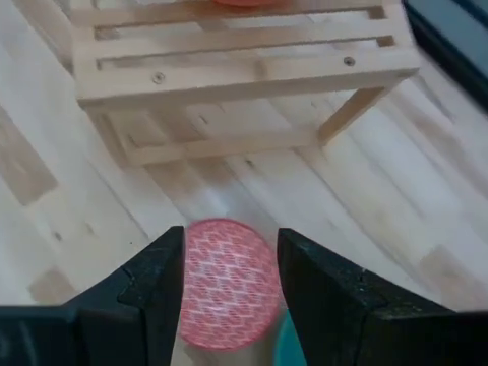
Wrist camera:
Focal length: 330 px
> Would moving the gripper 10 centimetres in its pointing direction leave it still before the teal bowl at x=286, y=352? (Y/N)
Y.
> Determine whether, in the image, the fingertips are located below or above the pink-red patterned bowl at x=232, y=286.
Above.
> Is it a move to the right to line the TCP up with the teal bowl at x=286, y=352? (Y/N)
Y.
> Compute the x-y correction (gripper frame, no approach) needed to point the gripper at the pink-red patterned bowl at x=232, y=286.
Right: 1.5 centimetres, then down: 13.4 centimetres.
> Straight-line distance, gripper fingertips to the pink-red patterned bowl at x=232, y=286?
20.2 centimetres.
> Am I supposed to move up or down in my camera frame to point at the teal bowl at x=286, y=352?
Down.
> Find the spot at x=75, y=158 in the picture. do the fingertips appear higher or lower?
Lower.
